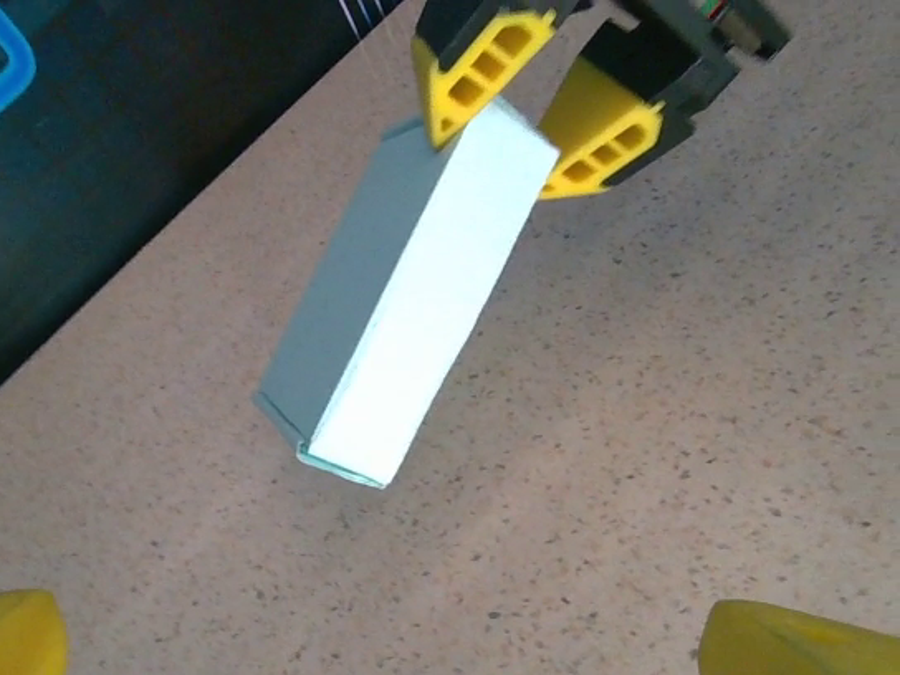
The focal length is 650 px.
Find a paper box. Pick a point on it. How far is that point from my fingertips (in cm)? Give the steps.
Where the fingertips would meet: pixel (379, 632), depth ~ 9.3 cm
Paper box: pixel (406, 277), depth ~ 23.4 cm
Ahead = object depth - fingertip depth = 23.4 - 9.3 = 14.1 cm
Right of the fingertips ~ 1.2 cm
Down from the fingertips ~ -7.7 cm
Distance = sqrt(ahead**2 + right**2 + down**2) = sqrt(14.1**2 + 1.2**2 + (-7.7)**2) = 16.1 cm
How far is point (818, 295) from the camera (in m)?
0.283
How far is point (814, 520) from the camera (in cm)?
23.5
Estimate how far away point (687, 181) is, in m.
0.350
